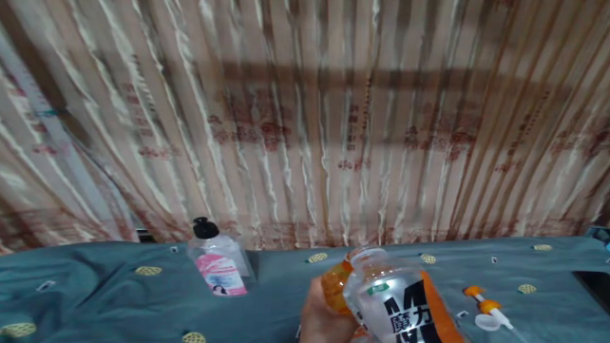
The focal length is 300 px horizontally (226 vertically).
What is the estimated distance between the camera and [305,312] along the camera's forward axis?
1.054ft

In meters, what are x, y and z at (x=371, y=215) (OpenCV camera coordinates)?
(0.231, 0.200, 1.022)

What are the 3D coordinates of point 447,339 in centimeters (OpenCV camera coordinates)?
(10.0, 15.8, 17.5)

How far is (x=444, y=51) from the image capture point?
32.81 inches

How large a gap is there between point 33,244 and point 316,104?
115.5 cm

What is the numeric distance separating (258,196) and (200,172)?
7.76 inches

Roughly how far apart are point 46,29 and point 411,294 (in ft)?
3.455

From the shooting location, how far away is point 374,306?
21.4cm

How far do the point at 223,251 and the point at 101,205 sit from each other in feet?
2.759

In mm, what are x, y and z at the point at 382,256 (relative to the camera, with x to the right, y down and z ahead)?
(79, 116, 293)

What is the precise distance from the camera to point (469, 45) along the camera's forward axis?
2.663 feet

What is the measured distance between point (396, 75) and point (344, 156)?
1.058 feet

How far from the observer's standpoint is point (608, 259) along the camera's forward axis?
552mm

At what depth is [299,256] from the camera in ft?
2.045

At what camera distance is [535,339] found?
0.360 m

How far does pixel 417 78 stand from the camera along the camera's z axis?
87.3cm

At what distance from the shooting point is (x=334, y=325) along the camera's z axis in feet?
0.959
